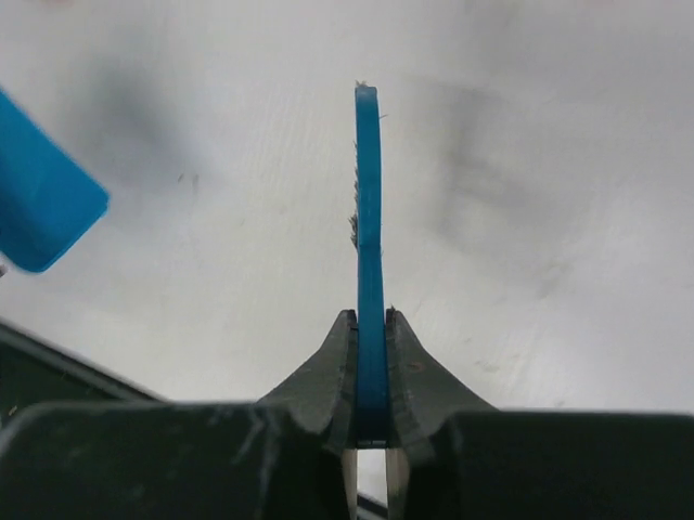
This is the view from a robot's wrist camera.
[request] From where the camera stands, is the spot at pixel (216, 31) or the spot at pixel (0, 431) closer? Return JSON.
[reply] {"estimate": "spot at pixel (216, 31)"}
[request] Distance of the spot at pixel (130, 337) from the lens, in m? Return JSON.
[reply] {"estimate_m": 0.49}
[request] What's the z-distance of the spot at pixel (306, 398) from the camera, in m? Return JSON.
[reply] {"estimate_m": 0.08}
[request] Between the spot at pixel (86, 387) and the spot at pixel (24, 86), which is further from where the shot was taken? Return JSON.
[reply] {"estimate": "spot at pixel (86, 387)"}
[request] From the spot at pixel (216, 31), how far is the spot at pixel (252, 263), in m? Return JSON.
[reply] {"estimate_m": 0.19}
